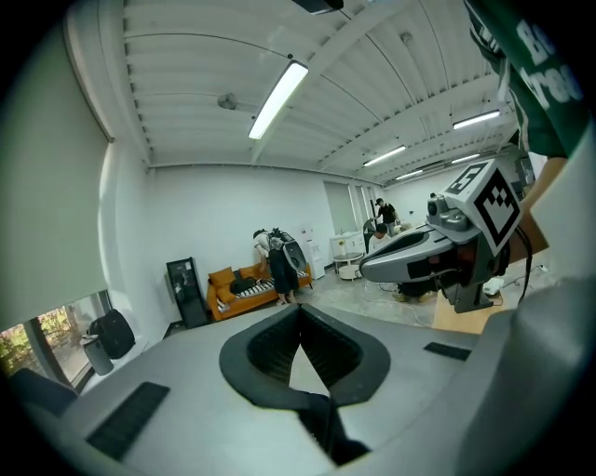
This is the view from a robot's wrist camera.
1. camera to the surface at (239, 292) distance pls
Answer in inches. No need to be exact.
84
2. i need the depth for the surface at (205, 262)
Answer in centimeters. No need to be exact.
239
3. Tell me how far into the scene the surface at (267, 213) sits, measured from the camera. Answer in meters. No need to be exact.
3.27
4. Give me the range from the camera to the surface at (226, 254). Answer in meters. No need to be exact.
2.64
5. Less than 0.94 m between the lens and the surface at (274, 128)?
no
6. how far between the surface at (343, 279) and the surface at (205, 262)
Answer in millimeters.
2950
